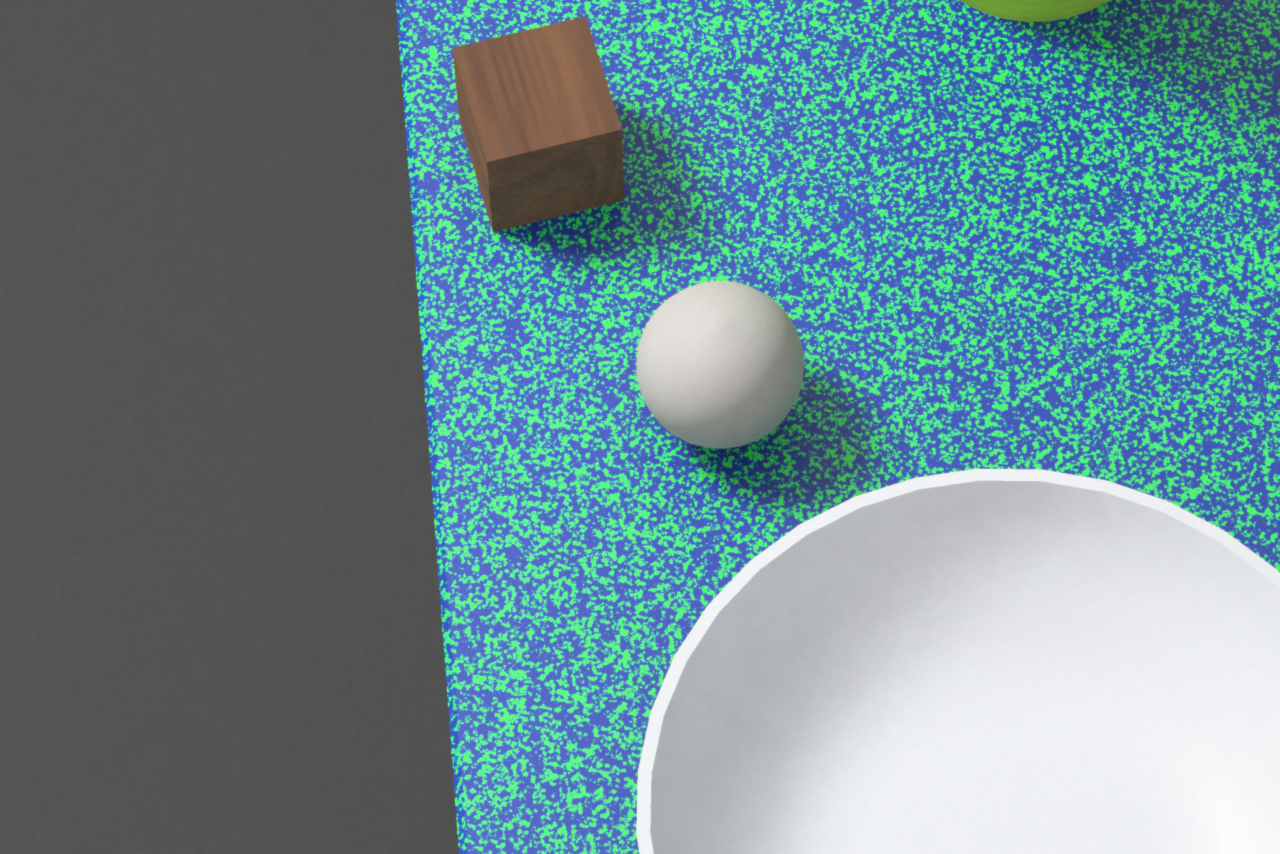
When you look at this photo, can you tell me which of the two, the spot at pixel column 158, row 694 or the block at column 539, row 123, is positioned farther away from the camera that took it?
spot at pixel column 158, row 694
When you look at this photo, can you tell me which of the two, the spot at pixel column 477, row 174 or the spot at pixel column 351, row 733, is positioned farther away from the camera that took it?
spot at pixel column 351, row 733
When you look at this photo, can you tell me which of the two, the spot at pixel column 1070, row 581 or the spot at pixel column 291, row 676, is positioned farther away from the camera that took it?
spot at pixel column 291, row 676
